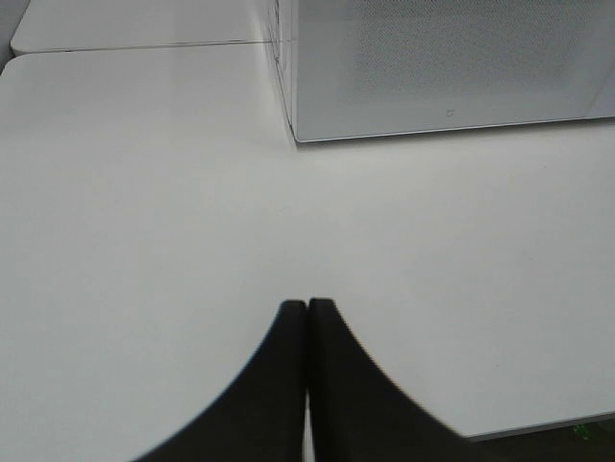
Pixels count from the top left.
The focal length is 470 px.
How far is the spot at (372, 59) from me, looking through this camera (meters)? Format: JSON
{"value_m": 0.466}
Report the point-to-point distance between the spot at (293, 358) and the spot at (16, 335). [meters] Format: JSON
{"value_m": 0.386}
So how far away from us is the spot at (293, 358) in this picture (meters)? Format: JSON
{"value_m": 0.088}
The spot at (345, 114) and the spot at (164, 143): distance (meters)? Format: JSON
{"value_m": 0.210}
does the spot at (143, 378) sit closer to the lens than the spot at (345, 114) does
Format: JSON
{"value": true}
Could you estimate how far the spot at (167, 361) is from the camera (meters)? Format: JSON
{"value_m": 0.376}
